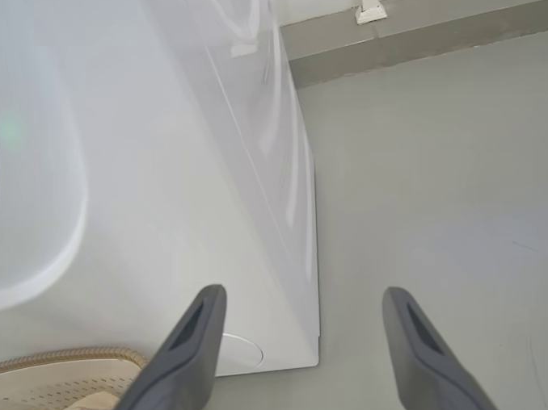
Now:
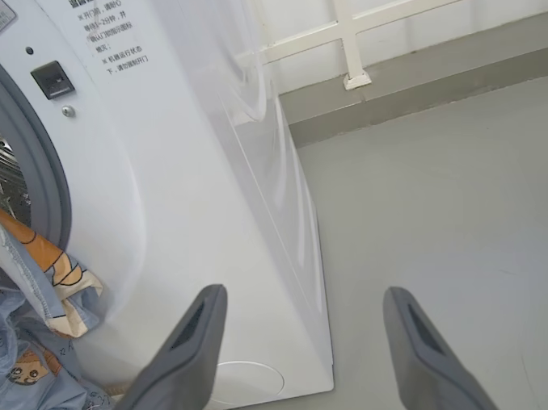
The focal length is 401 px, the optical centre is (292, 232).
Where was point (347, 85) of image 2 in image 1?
[359, 18]
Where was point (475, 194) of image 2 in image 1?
[493, 153]
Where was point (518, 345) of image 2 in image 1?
[529, 330]
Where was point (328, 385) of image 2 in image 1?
[313, 360]
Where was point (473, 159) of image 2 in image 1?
[493, 113]
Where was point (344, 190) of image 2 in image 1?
[346, 139]
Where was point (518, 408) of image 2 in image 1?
[523, 401]
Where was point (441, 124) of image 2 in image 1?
[460, 71]
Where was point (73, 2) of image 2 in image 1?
out of view
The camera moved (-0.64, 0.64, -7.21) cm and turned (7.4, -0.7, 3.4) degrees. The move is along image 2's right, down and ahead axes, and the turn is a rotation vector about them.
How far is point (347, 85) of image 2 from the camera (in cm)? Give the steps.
Same point in image 1: (359, 18)
Lens distortion: small
Without the rotation = (359, 18) rotated by (-7.4, 0.7, -3.4) degrees = (349, 77)
Disparity in y = 77 - 85 = -8 px, too small to triangulate
Depth ~ 105.0 cm
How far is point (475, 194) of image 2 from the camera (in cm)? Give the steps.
Same point in image 1: (493, 153)
Lens distortion: small
Without the rotation = (493, 153) rotated by (-7.4, 0.7, -3.4) degrees = (492, 194)
Disparity in x = 492 - 475 = 17 px
Pixels from centre = 492 - 292 = 200 px
Depth = (focal length * move right - pixels from centre * move ahead) / disparity = (401 * (-0.64) - 200 * (-7.21)) / 17 = (-256.64 - (-1442)) / 17 = 1185.36 / 17 = 69.7 cm
